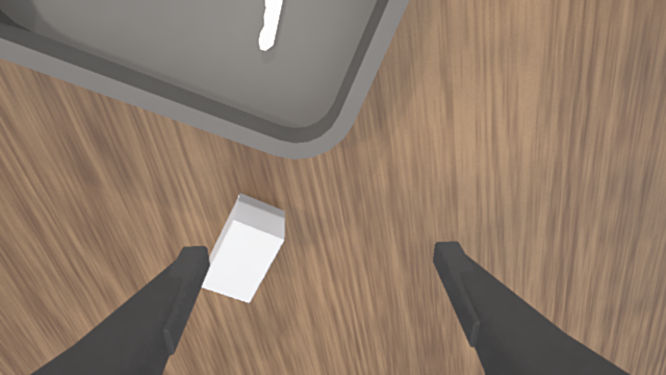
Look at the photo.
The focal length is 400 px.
Is the spot at (624, 304) nearer the camera than the spot at (234, 93) is? Reply YES or NO.

NO

Is the spot at (462, 132) nearer the camera than the spot at (137, 50) is? Reply YES or NO.

NO

How far off is the spot at (429, 238) from whoever took this picture? Use centimetres. A rough figure will do. Just the number.

22

depth from camera for the block @ (245, 248)
Use centimetres. A rough figure will do. Just the number.

18

Tell me the distance from the viewpoint to the spot at (630, 71). Use centimetres. A rough figure will do. Just the number.

19

Quick one: depth of the spot at (359, 31)? Use centimetres. A rough figure will do. Just the number.

17

Determine the distance from the block @ (245, 248) to the spot at (630, 71). Use centimetres. A rough figure will do. Just the number.

20

How far do you reckon the spot at (137, 50) is from the spot at (429, 238)? Use centimetres. A rough figure will do. Just the number.

17

